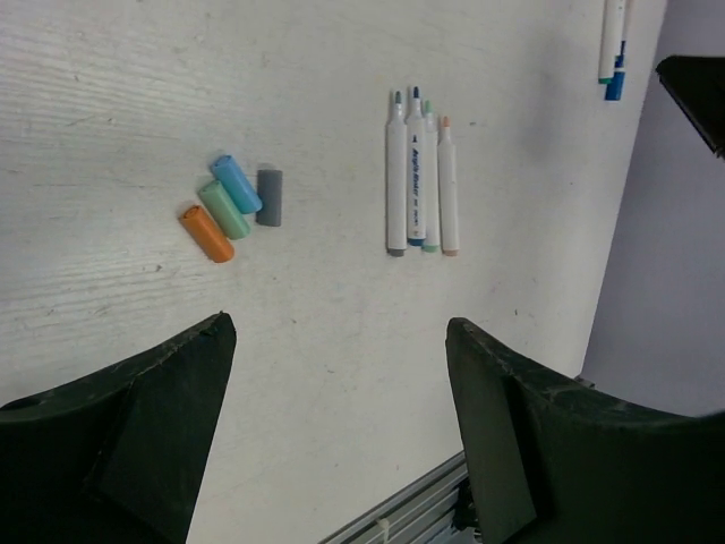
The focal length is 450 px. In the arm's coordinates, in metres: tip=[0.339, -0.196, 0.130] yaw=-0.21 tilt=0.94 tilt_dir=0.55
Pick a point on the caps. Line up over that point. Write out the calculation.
Caps: at (207, 235)
Spot straight below the gripper: (188, 262)
Gap right in the picture ≈ 0.007 m
Gap up in the picture ≈ 0.015 m
Picture right, in the arm's axes = (cos(yaw), sin(yaw)) = (cos(-0.21), sin(-0.21)) = (0.978, -0.208)
Picture up, in the arm's axes = (-sin(yaw), cos(yaw)) = (0.208, 0.978)
Move = gap right × picture right + gap up × picture up = 0.007 × (0.978, -0.208) + 0.015 × (0.208, 0.978) = (0.010, 0.013) m
New position = tip + move = (0.339, -0.196) + (0.010, 0.013) = (0.349, -0.183) m
Length of the move = √(0.010² + 0.013²) = 0.016 m
Lined up already (within 0.02 m)? 0.016 < 0.02, so yes
